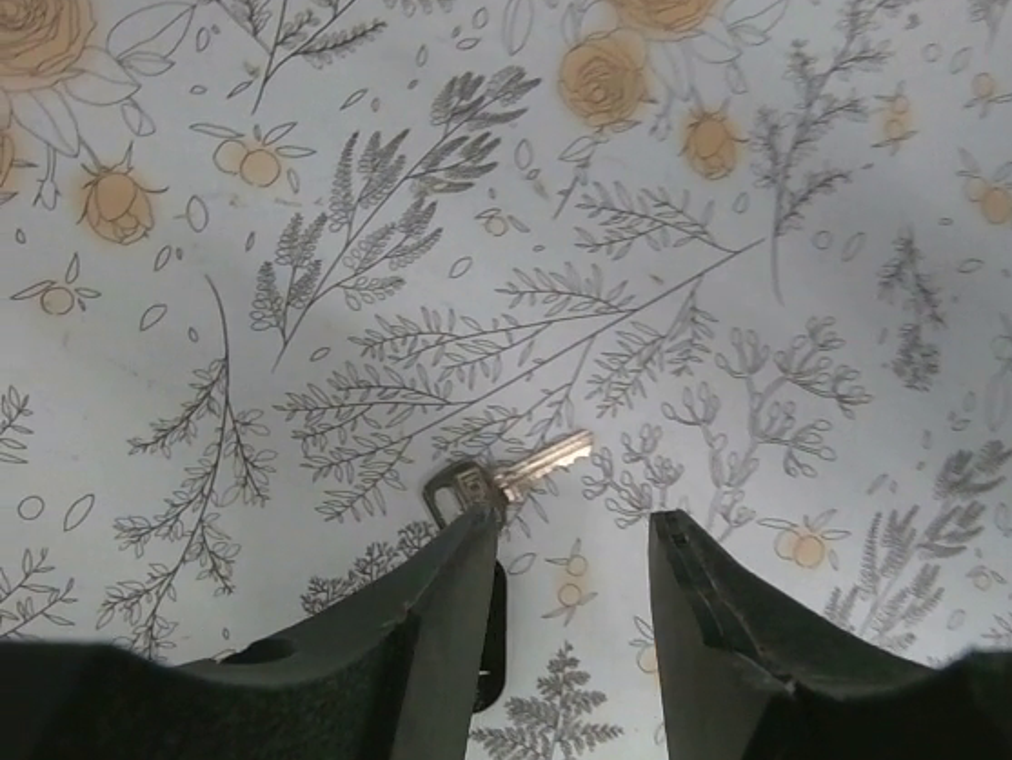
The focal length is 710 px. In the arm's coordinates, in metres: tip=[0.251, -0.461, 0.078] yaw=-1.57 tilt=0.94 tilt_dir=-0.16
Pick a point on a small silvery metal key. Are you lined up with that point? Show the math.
Small silvery metal key: pixel (462, 486)
Going straight down, the gripper lands at: (522, 509)
Offset right in the picture: about -0.018 m
Offset up in the picture: about 0.007 m
Picture right, in the arm's axes = (cos(yaw), sin(yaw)) = (cos(-1.57), sin(-1.57)) = (0.001, -1.000)
Picture up, in the arm's axes = (-sin(yaw), cos(yaw)) = (1.000, 0.001)
Move = offset right * picture right + offset up * picture up = -0.018 * (0.001, -1.000) + 0.007 * (1.000, 0.001) = (0.007, 0.018) m
Goal = tip + move = (0.251, -0.461) + (0.007, 0.018) = (0.258, -0.443) m
Distance to move = sqrt(0.007^2 + 0.018^2) = 0.019 m
Lined up (within 0.02 m)? 0.019 < 0.02, so yes
